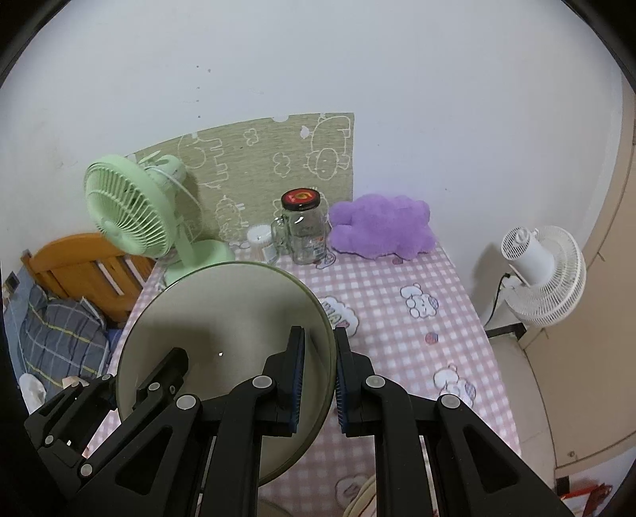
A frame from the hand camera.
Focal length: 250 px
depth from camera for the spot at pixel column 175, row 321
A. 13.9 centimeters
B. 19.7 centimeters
A
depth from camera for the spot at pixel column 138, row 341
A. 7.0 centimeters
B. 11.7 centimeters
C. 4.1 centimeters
B
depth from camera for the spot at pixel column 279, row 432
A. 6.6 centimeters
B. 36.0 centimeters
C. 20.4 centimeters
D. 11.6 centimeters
A
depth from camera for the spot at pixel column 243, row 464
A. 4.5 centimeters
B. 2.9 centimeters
A
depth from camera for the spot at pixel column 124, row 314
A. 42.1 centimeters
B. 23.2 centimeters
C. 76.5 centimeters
C
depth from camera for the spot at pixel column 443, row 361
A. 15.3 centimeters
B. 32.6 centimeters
B
